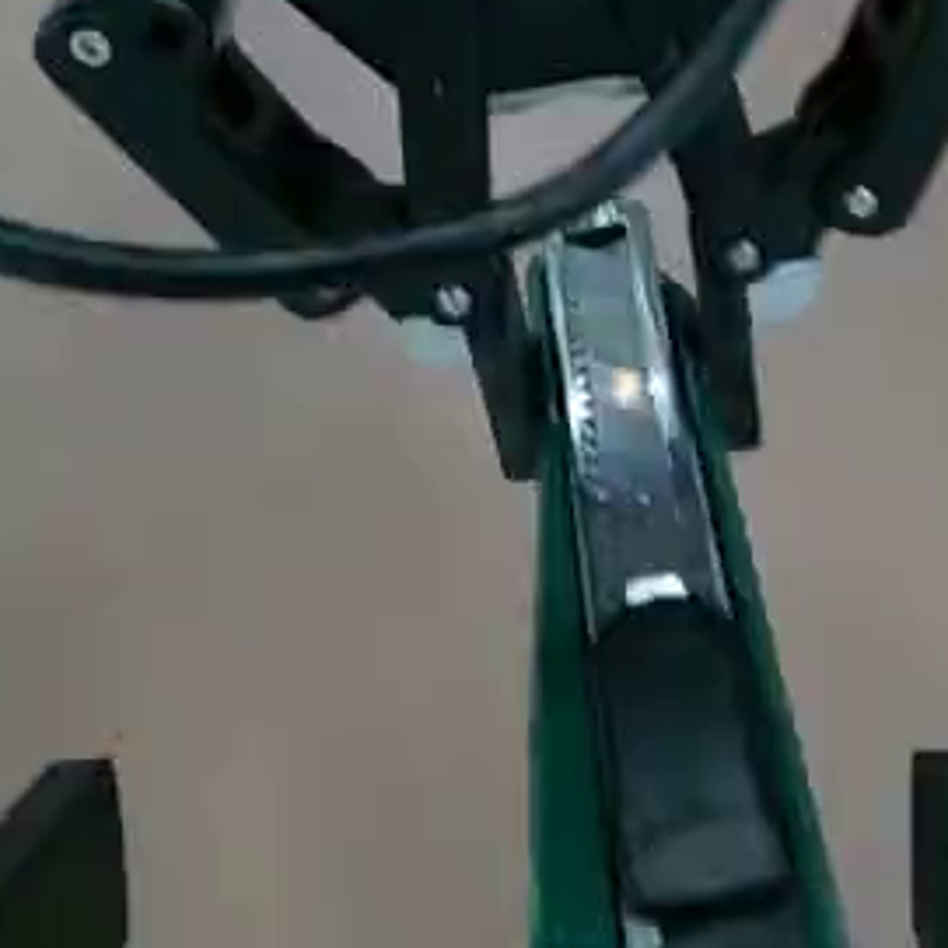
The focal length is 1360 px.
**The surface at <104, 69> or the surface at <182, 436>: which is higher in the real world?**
the surface at <104, 69>

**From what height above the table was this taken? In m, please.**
0.584 m

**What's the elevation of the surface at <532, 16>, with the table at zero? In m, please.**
0.430 m

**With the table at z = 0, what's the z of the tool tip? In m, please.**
0.420 m

